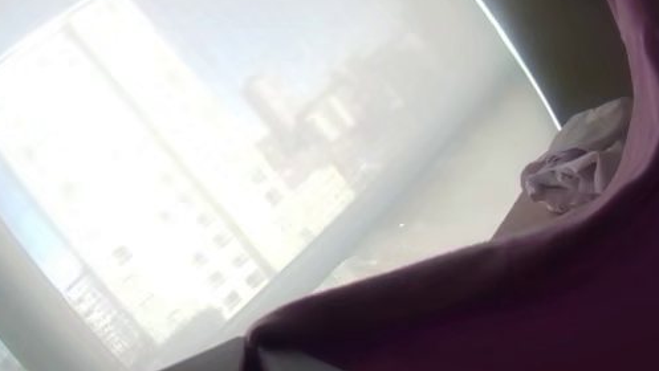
**Question:** Which one is more distant from the lens: the surface at <485, 232> or the surface at <139, 314>?
**Answer:** the surface at <485, 232>

**Question:** Please determine how far apart the surface at <488, 106> and the surface at <194, 61> are. Say it as you would aloud.
**Answer:** seventy-five centimetres

**Question:** What depth would a depth sensor at the camera report for the surface at <244, 16>? Say it as you would aloud.
**Answer:** ninety centimetres

